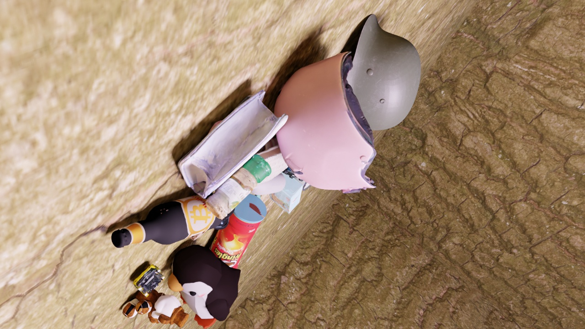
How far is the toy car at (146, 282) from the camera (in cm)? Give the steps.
Edges: (138, 290), (160, 269)
Physical size across the view ~ 5.4 cm
Size in pixels = sqrt((160 - 138)**2 + (290 - 269)**2) = 30 px
Focal length ~ 420 px
Distance = focal length * physical size / size in pixels = 420 * 5.4 / 30 = 75.6 cm
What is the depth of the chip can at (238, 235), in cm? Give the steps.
Edges: (258, 196), (222, 261)
Physical size across the view ~ 17.2 cm
Size in pixels = sqrt((258 - 222)**2 + (261 - 196)**2) = 74 px
Distance = focal length * physical size / size in pixels = 420 * 17.2 / 74 = 97.6 cm
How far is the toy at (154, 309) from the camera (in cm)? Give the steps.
Edges: (124, 303), (188, 317)
Physical size across the view ~ 12.5 cm
Size in pixels = sqrt((188 - 124)**2 + (317 - 303)**2) = 66 px
Distance = focal length * physical size / size in pixels = 420 * 12.5 / 66 = 79.5 cm
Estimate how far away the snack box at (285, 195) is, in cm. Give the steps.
Edges: (295, 177), (280, 207)
Physical size across the view ~ 9.2 cm
Size in pixels = sqrt((295 - 280)**2 + (207 - 177)**2) = 34 px
Distance = focal length * physical size / size in pixels = 420 * 9.2 / 34 = 113.6 cm
